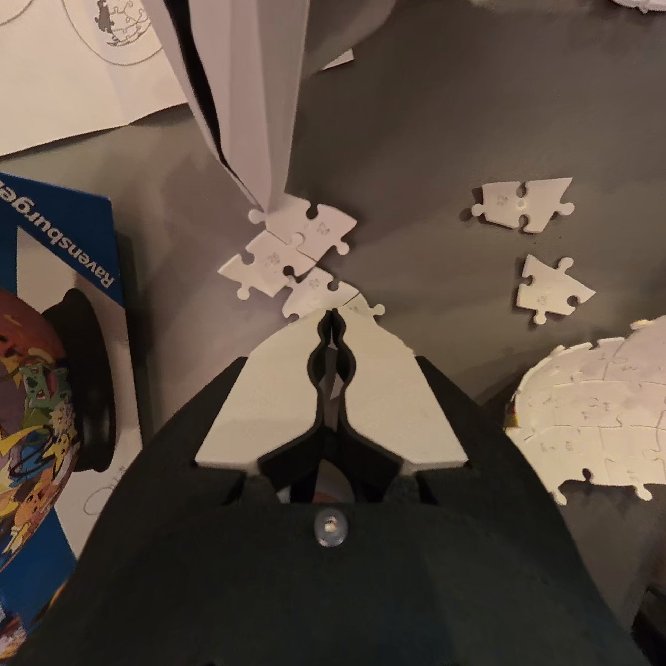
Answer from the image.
Is the grey table at (432, 144) at a shallower depth than the point at (219, 109)? Reply YES or NO. Answer: NO
What depth does the camera see the point at (617, 578) at (inches)? Roughly is fine. Answer: 8
What is the depth value of the point at (34, 315) (inches)? Roughly is fine. Answer: 4
